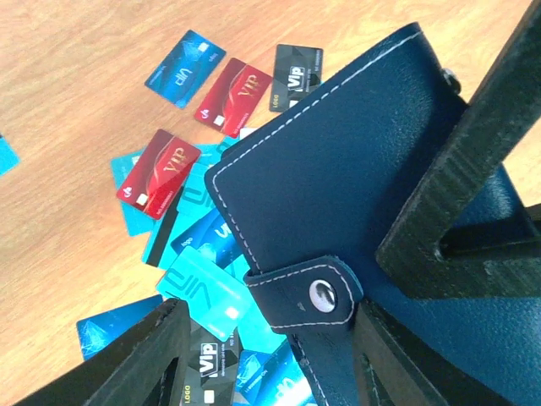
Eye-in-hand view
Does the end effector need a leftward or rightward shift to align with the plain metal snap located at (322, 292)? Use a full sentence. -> With respect to the fingers, the plain metal snap located at (322, 292) is located on the right.
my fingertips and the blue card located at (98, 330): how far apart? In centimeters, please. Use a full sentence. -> From the fingertips, the distance to the blue card located at (98, 330) comes to 28.9 cm.
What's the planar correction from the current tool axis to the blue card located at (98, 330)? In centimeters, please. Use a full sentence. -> To center the blue card located at (98, 330) on the tool axis, the gripper moves 16.6 cm left and 17.8 cm down.
